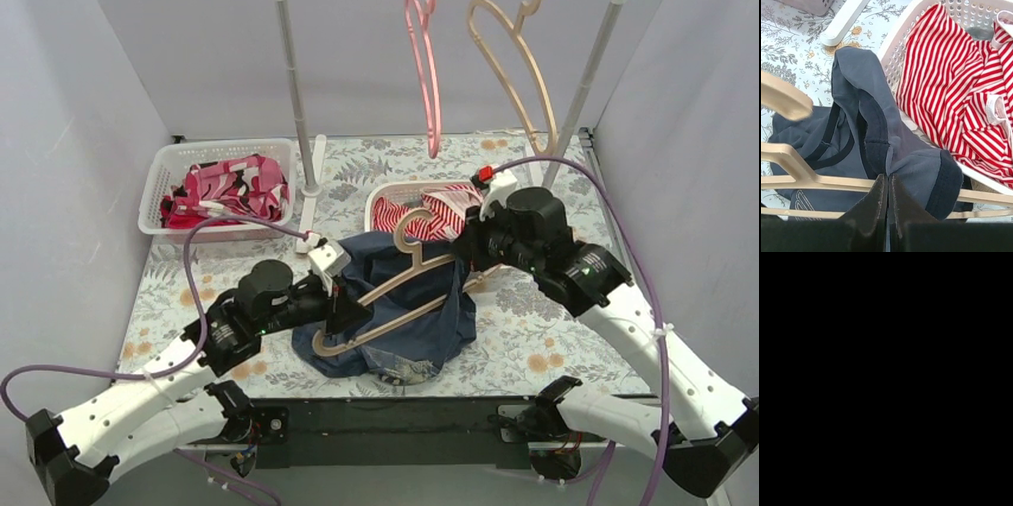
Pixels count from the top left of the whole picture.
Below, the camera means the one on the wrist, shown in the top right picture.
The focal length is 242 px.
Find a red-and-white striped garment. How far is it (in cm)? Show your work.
Position in the image: (970, 90)
Edge pixels: (988, 178), (1005, 10)
Span in pixels = sqrt((1005 - 988)^2 + (178 - 10)^2) = 169 px
Actual span ≈ 21.9 cm
Distance = focal length * actual span / span in pixels = 242 * 21.9 / 169 = 31.4 cm
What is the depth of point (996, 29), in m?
0.326
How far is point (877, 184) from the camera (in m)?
0.119
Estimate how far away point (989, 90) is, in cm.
32.7
